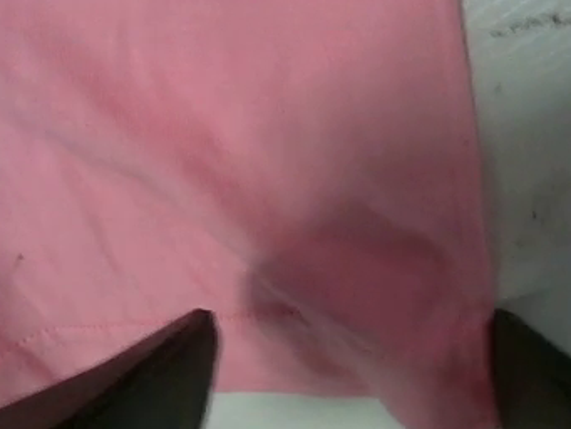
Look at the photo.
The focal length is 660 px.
How far back from the lens is the surface at x=257, y=228 in inches?
Answer: The surface at x=257, y=228 sits about 5.9 in away.
Range to the surface at x=22, y=381 in inches?
Answer: Roughly 8.3 in.
The surface at x=220, y=76 or the surface at x=24, y=277: which one is farther away from the camera?
Answer: the surface at x=24, y=277
What's the depth to the surface at x=156, y=119 in inches?
Answer: The depth is 5.6 in.
Please determine how far apart the surface at x=257, y=228 and the surface at x=24, y=277 are. (Unit: inches)
Answer: I'd say 3.0 in.
